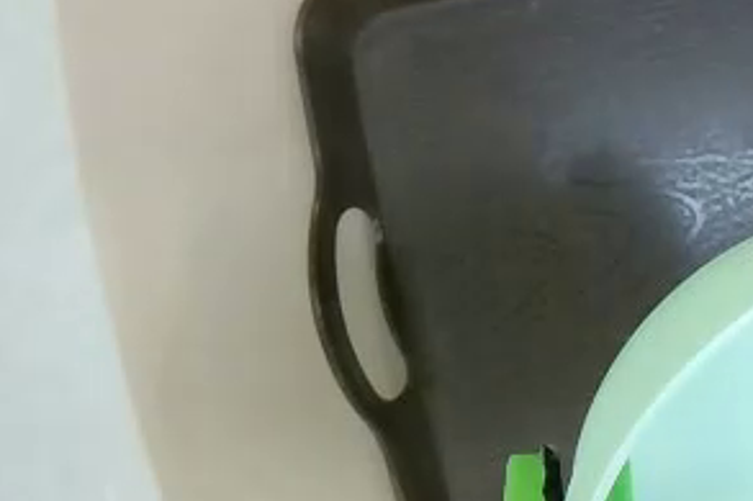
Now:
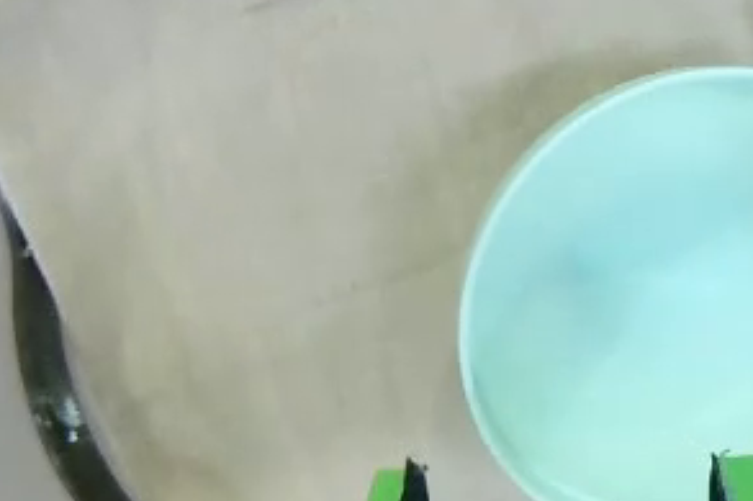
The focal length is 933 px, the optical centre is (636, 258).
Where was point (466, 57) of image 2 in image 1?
[596, 126]
